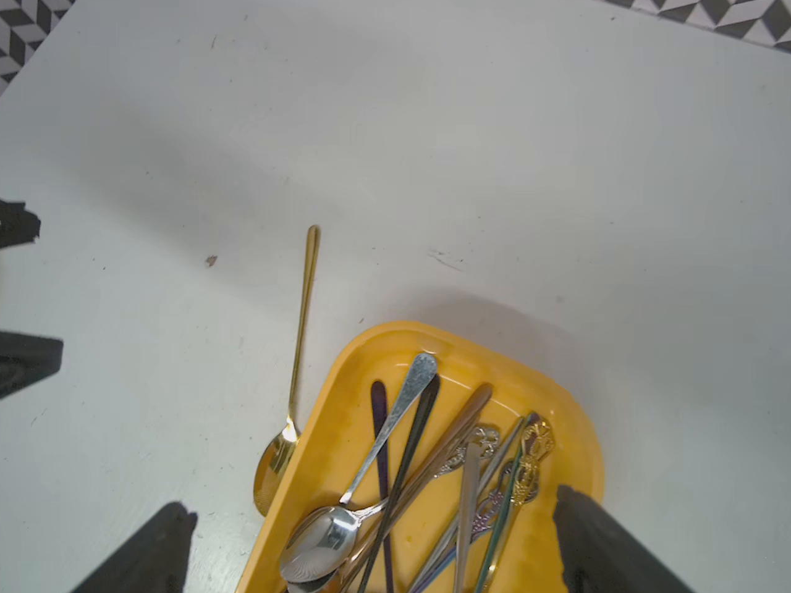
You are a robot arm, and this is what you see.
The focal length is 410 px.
| range to the storage box seen at <578, 420> | 23.4 centimetres. |
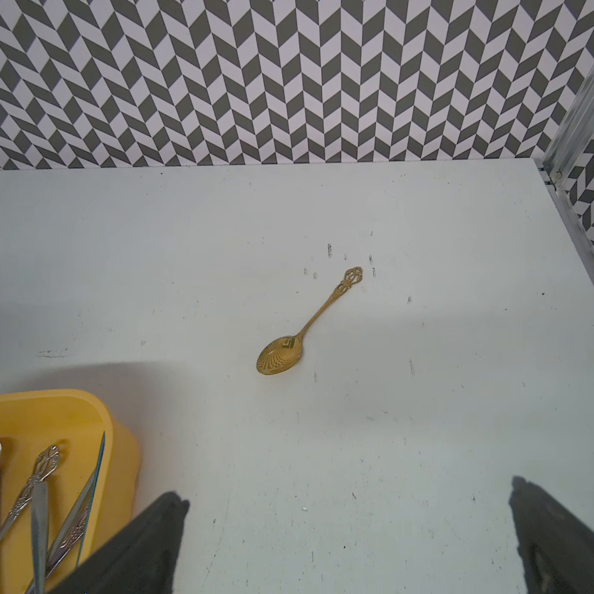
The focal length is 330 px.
| range to the small gold spoon seen at <286, 352> | 33.9 centimetres. |
